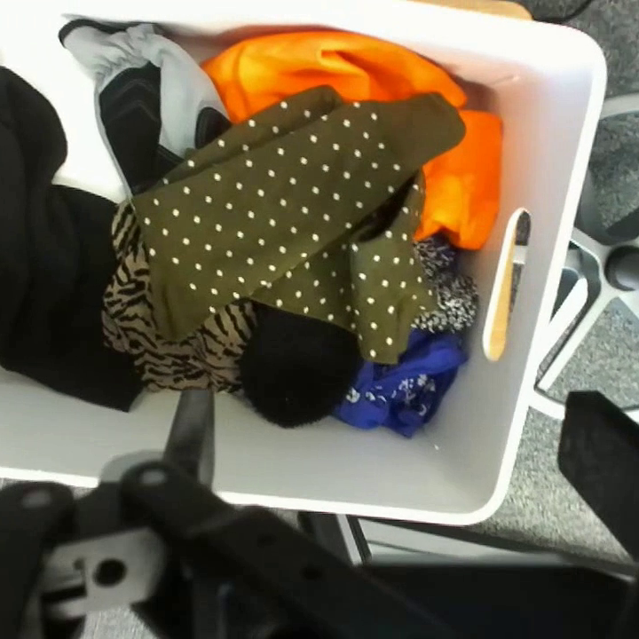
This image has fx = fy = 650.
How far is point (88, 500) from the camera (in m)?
0.116
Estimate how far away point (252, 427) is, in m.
0.482
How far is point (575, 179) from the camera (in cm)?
35.8
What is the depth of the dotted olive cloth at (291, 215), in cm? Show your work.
True span ≈ 17.4 cm
Edge pixels: (134, 197), (413, 229)
Span in pixels = √((413 - 134)² + (229 - 197)²) = 281 px
Distance = focal length × true span / span in pixels = 650 × 17.4 / 281 = 40.2 cm
